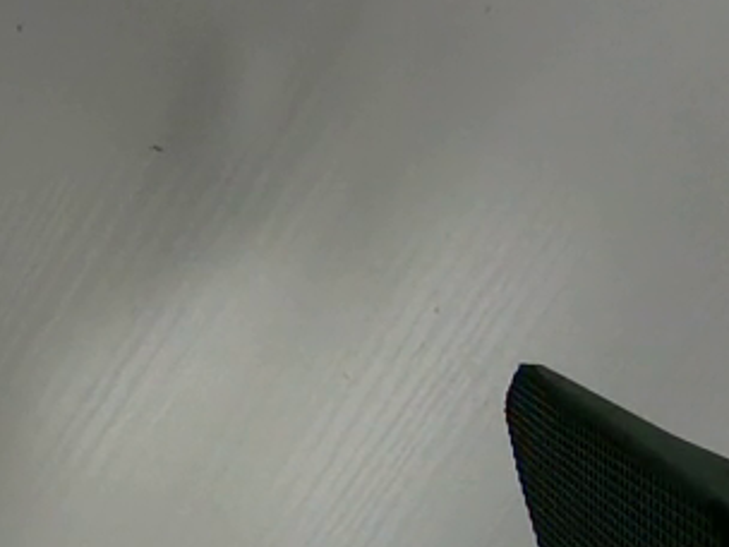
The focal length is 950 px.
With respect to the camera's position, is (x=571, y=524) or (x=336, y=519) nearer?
(x=571, y=524)

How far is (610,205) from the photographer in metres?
0.25

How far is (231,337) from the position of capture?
23.5 centimetres

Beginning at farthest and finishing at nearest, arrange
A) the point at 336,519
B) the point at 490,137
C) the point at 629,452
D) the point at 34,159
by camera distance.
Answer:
the point at 336,519 > the point at 490,137 > the point at 34,159 > the point at 629,452

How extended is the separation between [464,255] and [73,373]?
102mm

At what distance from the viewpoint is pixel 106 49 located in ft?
0.68

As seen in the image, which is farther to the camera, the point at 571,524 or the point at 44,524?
the point at 44,524

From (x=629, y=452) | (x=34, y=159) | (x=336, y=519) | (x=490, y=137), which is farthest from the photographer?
(x=336, y=519)

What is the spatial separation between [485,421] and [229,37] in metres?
0.12

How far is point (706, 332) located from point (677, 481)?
17.1 centimetres

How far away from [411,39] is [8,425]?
137mm

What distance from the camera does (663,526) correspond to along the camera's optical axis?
0.10 meters

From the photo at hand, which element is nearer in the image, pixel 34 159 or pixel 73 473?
pixel 34 159

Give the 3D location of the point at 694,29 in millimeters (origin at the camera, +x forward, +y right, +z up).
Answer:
(236, 79, 59)

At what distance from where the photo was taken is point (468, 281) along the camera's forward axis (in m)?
0.24

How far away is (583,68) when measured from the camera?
0.23 metres

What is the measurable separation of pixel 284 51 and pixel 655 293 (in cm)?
11.7

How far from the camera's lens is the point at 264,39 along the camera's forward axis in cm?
21.4

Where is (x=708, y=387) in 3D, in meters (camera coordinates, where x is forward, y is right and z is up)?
(0.270, 0.093, -0.031)

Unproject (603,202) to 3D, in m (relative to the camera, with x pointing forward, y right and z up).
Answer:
(0.245, 0.059, 0.018)

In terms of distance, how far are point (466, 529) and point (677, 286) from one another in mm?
87

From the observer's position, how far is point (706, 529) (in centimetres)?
9.6

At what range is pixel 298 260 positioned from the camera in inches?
9.15
